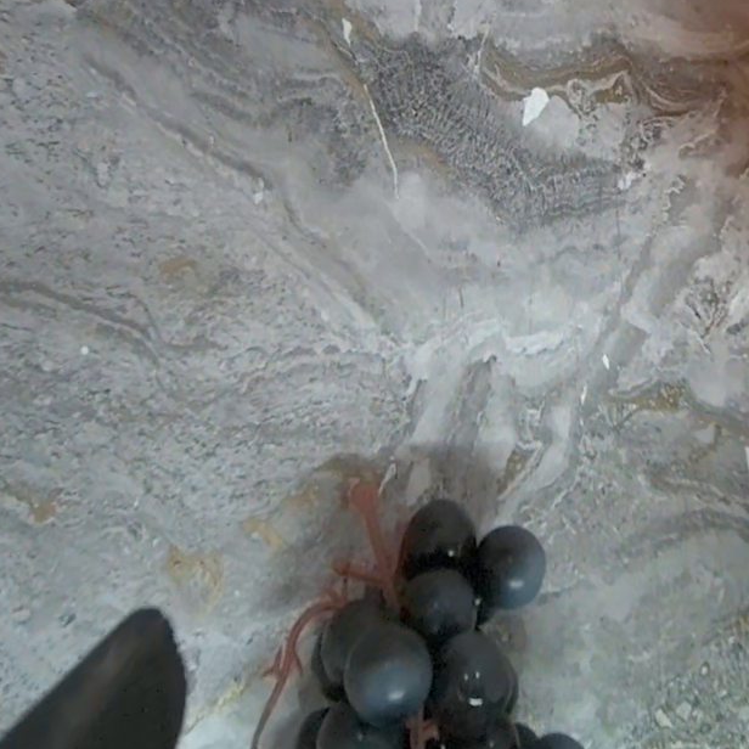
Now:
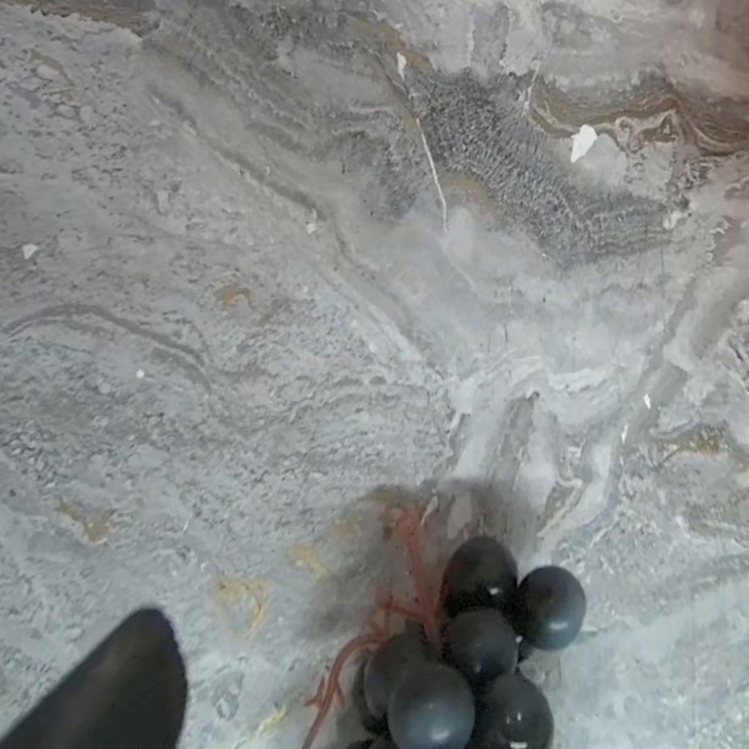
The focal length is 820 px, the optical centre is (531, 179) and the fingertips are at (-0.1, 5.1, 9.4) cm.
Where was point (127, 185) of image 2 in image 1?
[64, 158]
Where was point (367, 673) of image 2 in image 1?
[325, 640]
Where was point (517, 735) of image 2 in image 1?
[474, 691]
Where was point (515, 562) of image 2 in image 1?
[474, 524]
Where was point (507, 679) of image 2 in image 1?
[465, 638]
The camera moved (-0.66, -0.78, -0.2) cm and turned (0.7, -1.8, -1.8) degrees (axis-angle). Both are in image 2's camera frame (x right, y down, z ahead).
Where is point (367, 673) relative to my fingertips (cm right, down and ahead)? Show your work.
In image 1: (325, 640)
Lens distortion: small
Corrected for the turn = (325, 640) rotated by (-0.7, 1.8, 1.8) degrees = (336, 643)
Parallax in x = 336 - 367 = -31 px
Pixels from centre = 336 - 531 = -195 px
Depth = (focal length * move right - pixels from centre * move ahead) / parallax = (820 * (-0.66) - (-195) * (-0.2)) / (-31) = (-541.2 - 39) / (-31) = -580.2 / (-31) = 18.7 cm
Right of the camera: about -3.7 cm
Down from the camera: about 10.5 cm
From the fingertips = (right, down, depth) - fingertips = (-3.7, 10.5, 18.7) - (-0.1, 5.1, 9.4) = (-3.6, 5.4, 9.3) cm
Would closing now pinch that exact spot? no
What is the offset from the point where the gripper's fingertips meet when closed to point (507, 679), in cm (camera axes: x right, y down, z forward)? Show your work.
In image 1: (465, 638)
Lens distortion: small, but non-square pixels can throw off triangulation
Estimated depth: about 18.7 cm
Right of the camera: about -0.5 cm
Down from the camera: about 10.6 cm
From the fingertips = (right, down, depth) - fingertips = (-0.5, 10.6, 18.7) - (-0.1, 5.1, 9.4) = (-0.4, 5.5, 9.3) cm
Would closing now pinch that exact spot? no
